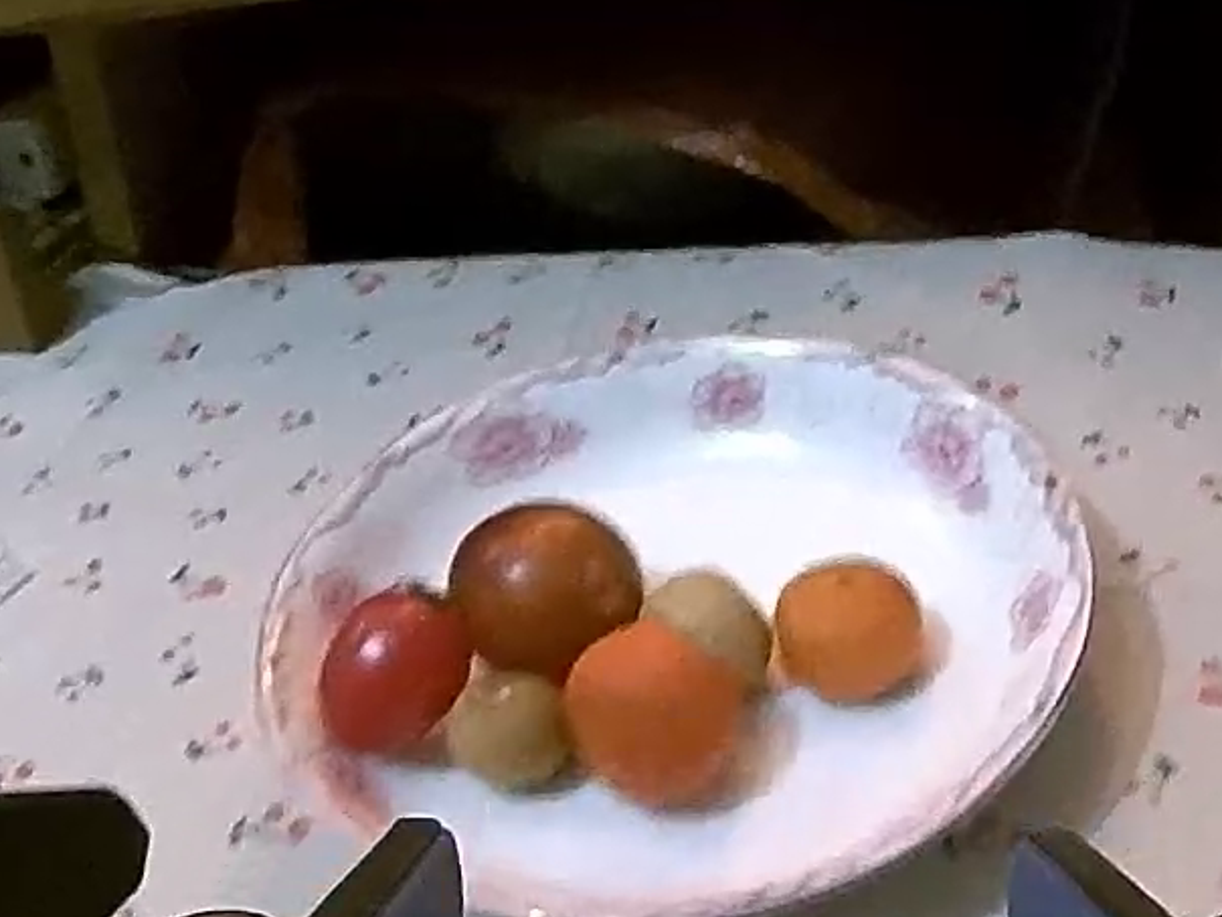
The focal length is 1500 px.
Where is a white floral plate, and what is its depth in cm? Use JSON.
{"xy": [759, 460], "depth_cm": 38.2}
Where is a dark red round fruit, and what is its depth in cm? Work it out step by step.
Position in the image: (401, 660)
Opposite edges: (344, 745), (438, 599)
Span in the image = sqrt((438 - 344)^2 + (745 - 599)^2) = 174 px
Real span: about 3.7 cm
Depth = focal length * real span / span in the image = 1500 * 3.7 / 174 = 31.9 cm
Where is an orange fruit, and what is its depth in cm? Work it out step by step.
Position in the image: (648, 697)
Opposite edges: (575, 664), (732, 765)
Span in the image = sqrt((732 - 575)^2 + (765 - 664)^2) = 187 px
Real span: about 3.7 cm
Depth = focal length * real span / span in the image = 1500 * 3.7 / 187 = 29.7 cm
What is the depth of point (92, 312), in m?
0.513
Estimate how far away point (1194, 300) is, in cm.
43.6
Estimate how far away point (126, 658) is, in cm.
36.7
